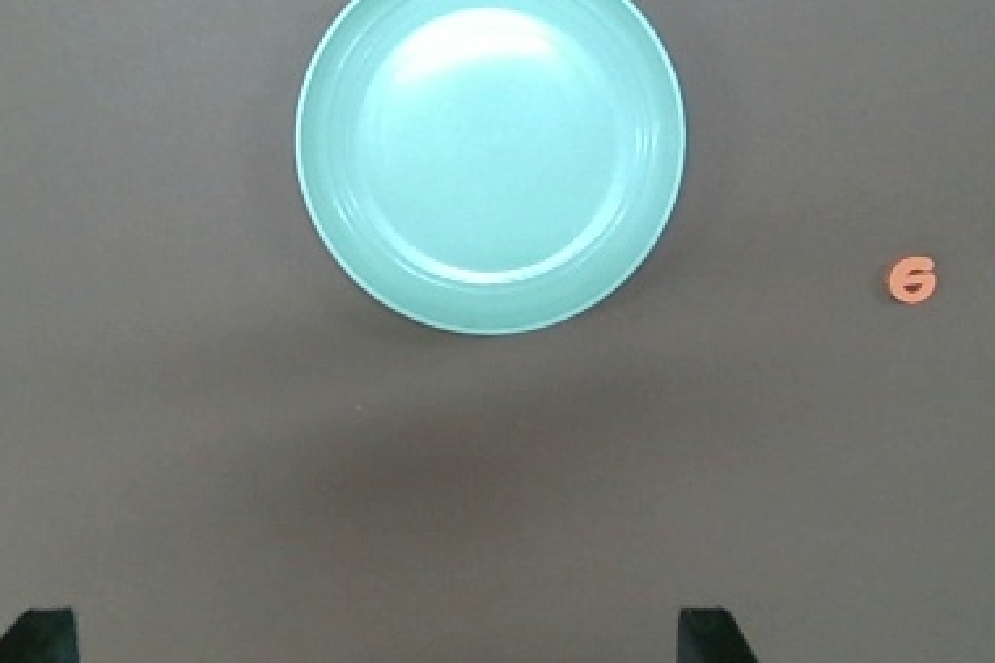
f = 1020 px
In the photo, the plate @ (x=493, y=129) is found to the right of the gripper.
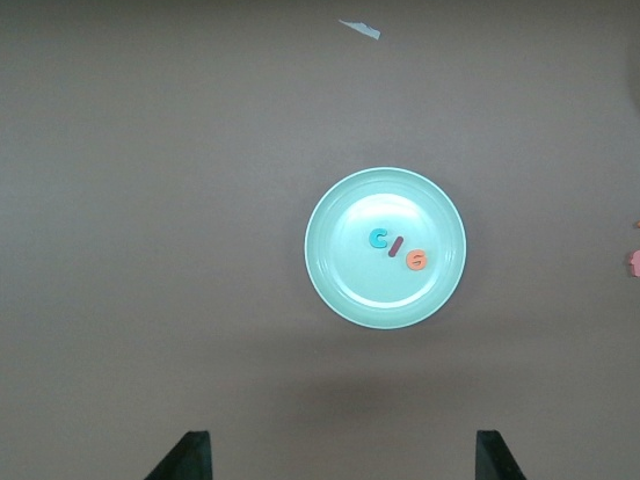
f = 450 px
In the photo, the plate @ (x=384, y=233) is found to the right of the gripper.
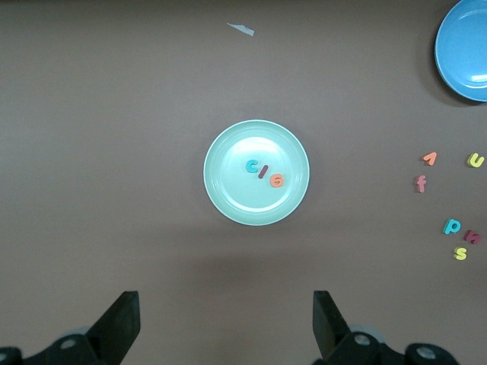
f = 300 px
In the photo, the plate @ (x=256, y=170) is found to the right of the gripper.
